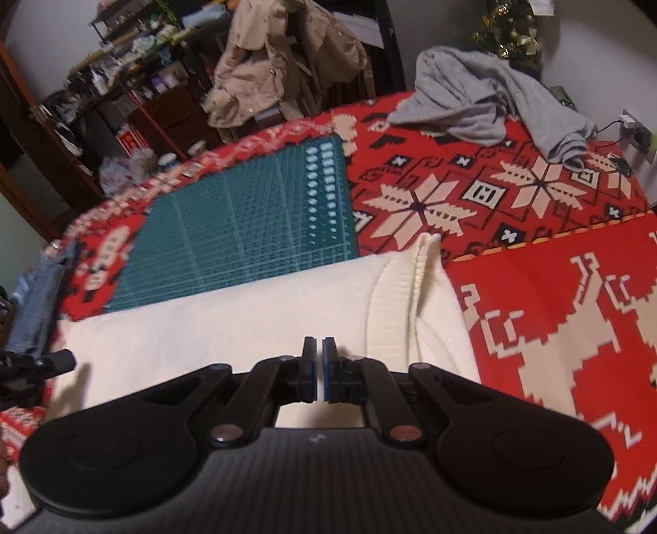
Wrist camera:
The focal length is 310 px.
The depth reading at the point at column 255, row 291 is 23.1 centimeters.
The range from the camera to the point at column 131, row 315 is 26.4 centimeters.
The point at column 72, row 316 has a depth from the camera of 33.6 centimeters.
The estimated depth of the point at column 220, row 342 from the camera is 21.3 centimeters.
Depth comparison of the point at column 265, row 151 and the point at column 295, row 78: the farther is the point at column 295, row 78.
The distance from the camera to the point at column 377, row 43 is 116.0 centimeters.
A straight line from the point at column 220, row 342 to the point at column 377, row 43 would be 153.5 centimeters long.
